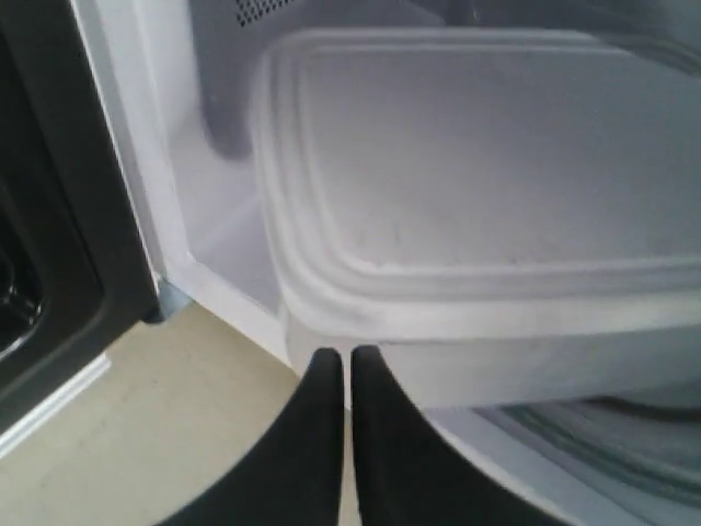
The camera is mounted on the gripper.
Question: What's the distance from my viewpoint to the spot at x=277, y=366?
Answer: about 24.2 centimetres

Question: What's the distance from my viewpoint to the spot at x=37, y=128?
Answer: about 15.6 centimetres

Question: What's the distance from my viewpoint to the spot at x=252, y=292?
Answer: about 20.7 centimetres

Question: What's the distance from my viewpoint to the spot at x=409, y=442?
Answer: about 7.9 centimetres

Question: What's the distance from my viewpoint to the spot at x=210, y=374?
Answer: about 23.8 centimetres

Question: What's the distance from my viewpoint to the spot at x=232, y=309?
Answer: about 21.6 centimetres

